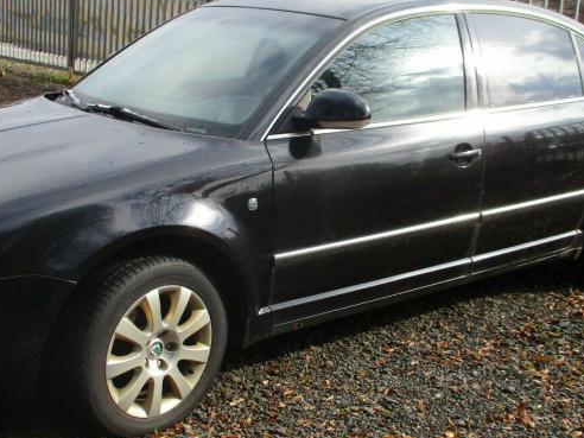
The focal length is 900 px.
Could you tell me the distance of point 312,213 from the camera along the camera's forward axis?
389 centimetres

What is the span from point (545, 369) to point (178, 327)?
1930 millimetres

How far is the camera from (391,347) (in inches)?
178

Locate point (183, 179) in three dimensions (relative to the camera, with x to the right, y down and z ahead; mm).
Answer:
(-425, -153, 3501)

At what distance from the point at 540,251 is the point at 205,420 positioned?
2.30 metres

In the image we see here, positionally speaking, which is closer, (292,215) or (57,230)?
(57,230)

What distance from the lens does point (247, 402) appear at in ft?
12.7

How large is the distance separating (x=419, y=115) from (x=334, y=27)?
595mm

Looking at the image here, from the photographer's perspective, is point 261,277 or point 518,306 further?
point 518,306

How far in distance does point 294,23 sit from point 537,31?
1548 millimetres

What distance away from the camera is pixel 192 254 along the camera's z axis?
3.57 m

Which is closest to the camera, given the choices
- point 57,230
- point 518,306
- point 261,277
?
point 57,230

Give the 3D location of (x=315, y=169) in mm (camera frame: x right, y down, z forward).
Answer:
(100, -216, 3881)

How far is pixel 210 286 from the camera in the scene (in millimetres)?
3544

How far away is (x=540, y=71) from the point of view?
16.4 ft

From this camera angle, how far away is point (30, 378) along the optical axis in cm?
321

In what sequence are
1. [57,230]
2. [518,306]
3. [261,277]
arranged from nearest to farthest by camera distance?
[57,230] < [261,277] < [518,306]

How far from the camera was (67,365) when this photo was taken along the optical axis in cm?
322

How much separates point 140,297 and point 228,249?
1.44ft

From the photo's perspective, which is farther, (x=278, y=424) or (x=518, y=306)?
(x=518, y=306)

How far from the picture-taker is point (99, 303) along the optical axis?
3215mm

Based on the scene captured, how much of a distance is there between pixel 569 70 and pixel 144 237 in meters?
2.99

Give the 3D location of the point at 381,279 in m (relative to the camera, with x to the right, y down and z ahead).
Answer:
(0.42, 0.29, 4.25)
